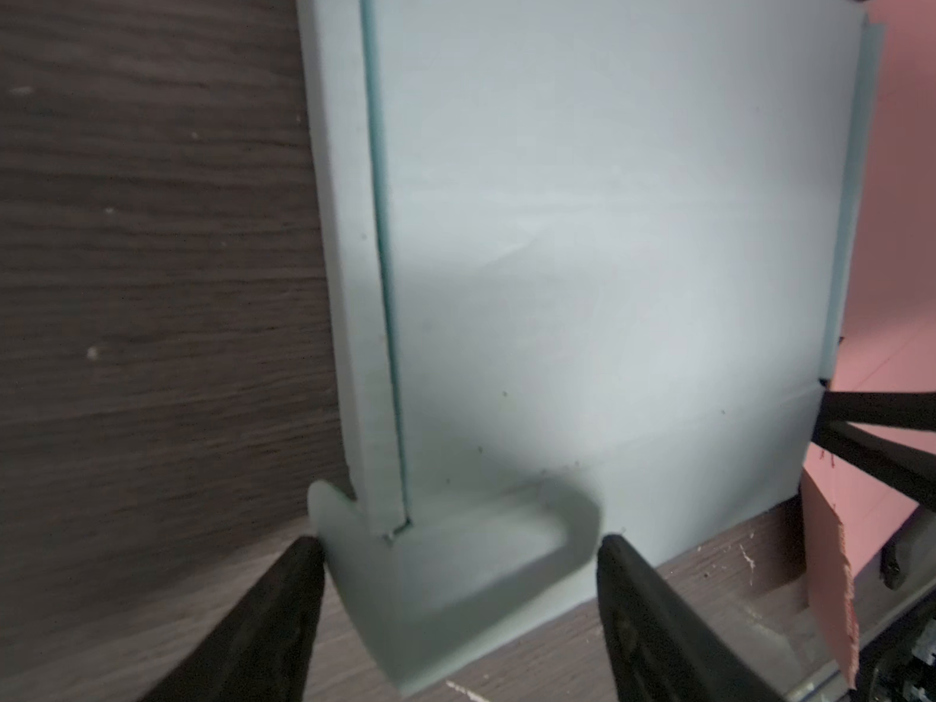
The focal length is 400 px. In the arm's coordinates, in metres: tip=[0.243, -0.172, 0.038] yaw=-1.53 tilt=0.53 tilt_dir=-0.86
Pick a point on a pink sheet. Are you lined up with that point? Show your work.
Pink sheet: pixel (925, 331)
Where the gripper would land: (452, 564)
Error right in the image: about 0.349 m
Error up in the image: about 0.027 m
Image right, in the arm's axes = (cos(yaw), sin(yaw)) = (cos(-1.53), sin(-1.53)) = (0.041, -0.999)
Image up, in the arm's axes = (-sin(yaw), cos(yaw)) = (0.999, 0.041)
Move = error right * image right + error up * image up = 0.349 * (0.041, -0.999) + 0.027 * (0.999, 0.041) = (0.041, -0.348) m
Goal = tip + move = (0.243, -0.172) + (0.041, -0.348) = (0.284, -0.520) m
Length of the move = sqrt(0.041^2 + (-0.348)^2) = 0.350 m
Lined up (within 0.02 m)? 0.350 >= 0.02, so no
